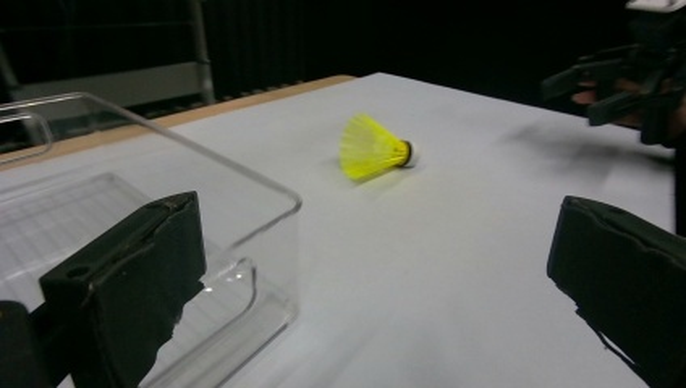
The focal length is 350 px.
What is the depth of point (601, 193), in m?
0.354
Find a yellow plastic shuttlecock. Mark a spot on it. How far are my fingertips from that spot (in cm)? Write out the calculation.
Where the fingertips would meet: pixel (373, 217), depth ≈ 11.4 cm
Yellow plastic shuttlecock: pixel (374, 151), depth ≈ 33.5 cm
Forward = object depth − fingertip depth = 33.5 − 11.4 = 22.1 cm
Right of the fingertips ≈ 2.0 cm
Down from the fingertips ≈ -4.9 cm
Total distance = √(forward² + right² + down²) = √(22.1² + 2.0² + (-4.9)²) = 22.7 cm
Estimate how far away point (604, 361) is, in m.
0.195
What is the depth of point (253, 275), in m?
0.153
